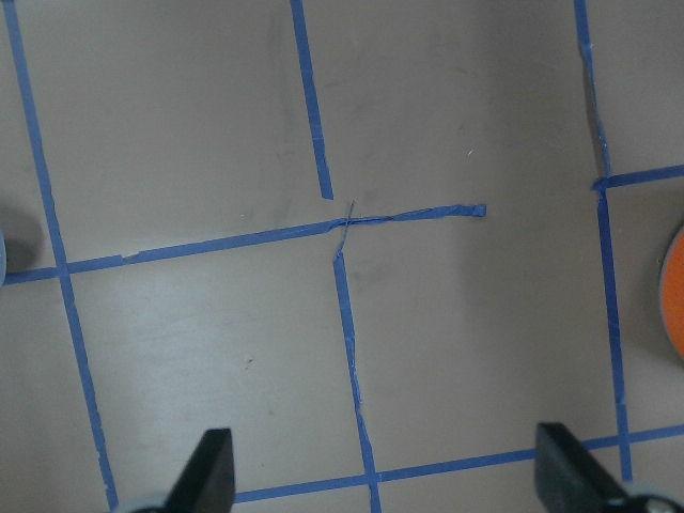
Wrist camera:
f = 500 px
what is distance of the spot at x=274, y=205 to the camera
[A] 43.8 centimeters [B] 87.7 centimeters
A
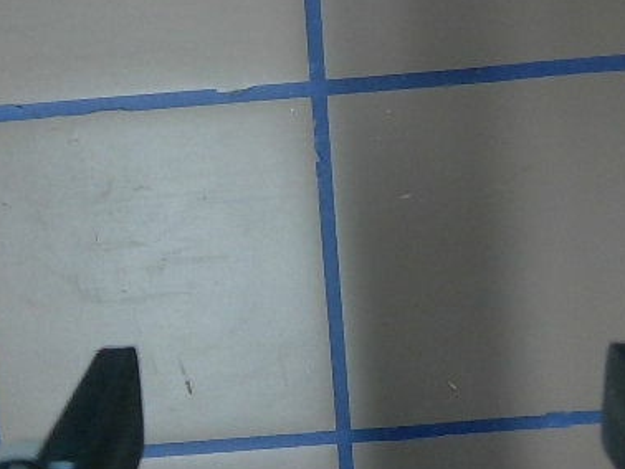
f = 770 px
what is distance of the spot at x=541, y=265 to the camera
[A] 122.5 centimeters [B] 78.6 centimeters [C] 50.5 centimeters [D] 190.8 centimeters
C
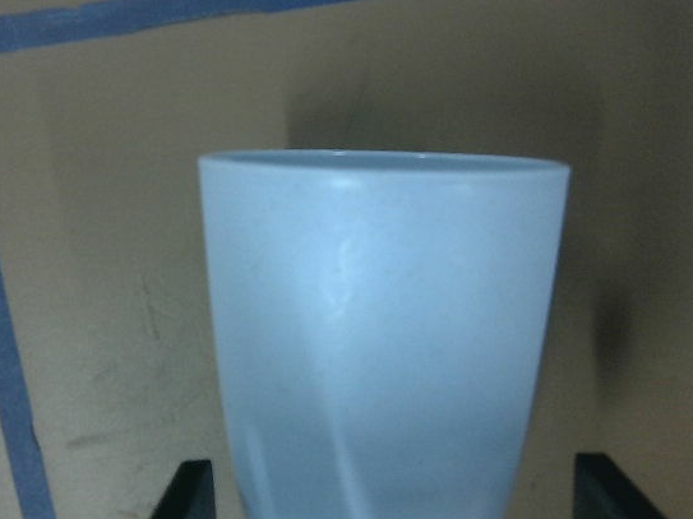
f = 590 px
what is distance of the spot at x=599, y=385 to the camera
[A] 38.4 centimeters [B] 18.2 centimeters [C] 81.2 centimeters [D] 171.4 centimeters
B
